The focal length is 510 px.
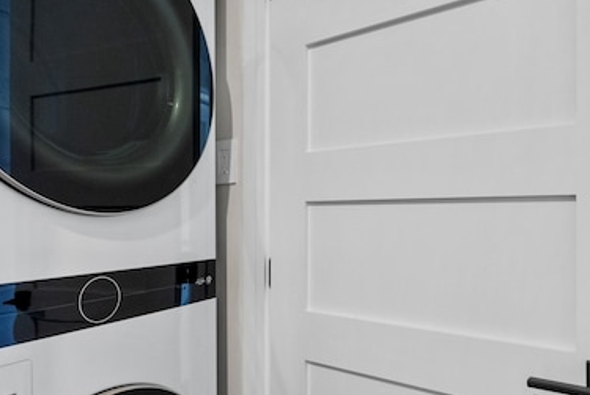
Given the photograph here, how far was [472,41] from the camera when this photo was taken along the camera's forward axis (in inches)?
41.2

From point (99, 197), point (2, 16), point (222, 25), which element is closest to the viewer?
point (2, 16)

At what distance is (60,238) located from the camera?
35.2 inches

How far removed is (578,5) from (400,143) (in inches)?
16.5

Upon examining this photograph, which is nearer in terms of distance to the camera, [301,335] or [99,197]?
[99,197]

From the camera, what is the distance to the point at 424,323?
1.10 m

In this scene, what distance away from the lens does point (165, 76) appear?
1128 mm

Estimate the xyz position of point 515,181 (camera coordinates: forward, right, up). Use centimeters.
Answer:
(97, 43, 3)

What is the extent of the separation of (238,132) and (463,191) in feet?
2.21

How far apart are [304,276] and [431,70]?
60 centimetres

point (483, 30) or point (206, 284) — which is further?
point (206, 284)

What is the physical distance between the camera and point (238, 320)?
1.43 meters

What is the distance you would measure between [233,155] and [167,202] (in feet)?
1.22

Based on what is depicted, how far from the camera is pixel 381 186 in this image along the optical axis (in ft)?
3.82

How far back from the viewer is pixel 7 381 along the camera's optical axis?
800 mm

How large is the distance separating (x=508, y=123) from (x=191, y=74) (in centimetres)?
71

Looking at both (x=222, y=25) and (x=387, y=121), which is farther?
(x=222, y=25)

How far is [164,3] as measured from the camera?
113 centimetres

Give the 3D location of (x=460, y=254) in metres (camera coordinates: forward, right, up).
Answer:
(1.05, 0.35, -0.12)

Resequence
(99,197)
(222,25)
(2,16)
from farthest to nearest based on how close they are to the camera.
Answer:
(222,25)
(99,197)
(2,16)

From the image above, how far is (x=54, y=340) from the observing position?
2.88 feet

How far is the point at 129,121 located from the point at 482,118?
71cm

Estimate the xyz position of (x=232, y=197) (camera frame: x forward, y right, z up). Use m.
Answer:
(1.46, -0.18, 0.00)
